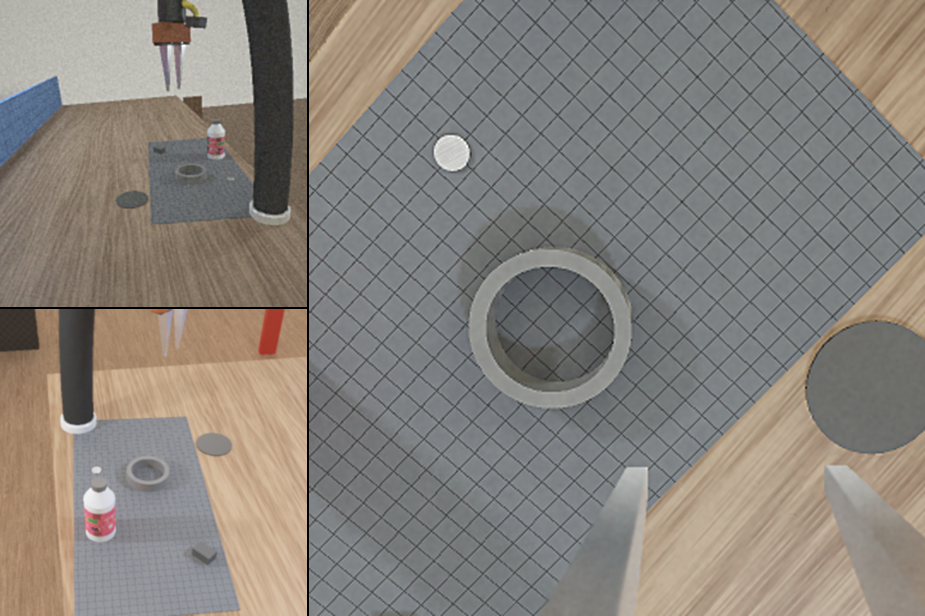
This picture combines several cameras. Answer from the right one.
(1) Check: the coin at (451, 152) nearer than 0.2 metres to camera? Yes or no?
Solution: No
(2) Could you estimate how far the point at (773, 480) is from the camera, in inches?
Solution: Somewhere near 17.2 inches.
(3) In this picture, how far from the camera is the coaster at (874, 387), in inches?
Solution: About 16.4 inches.
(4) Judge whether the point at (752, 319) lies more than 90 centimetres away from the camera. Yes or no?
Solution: No
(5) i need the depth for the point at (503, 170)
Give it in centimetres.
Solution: The camera is 41.4 centimetres from the point at (503, 170).
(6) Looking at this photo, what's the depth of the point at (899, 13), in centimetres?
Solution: 38.6 centimetres or so.
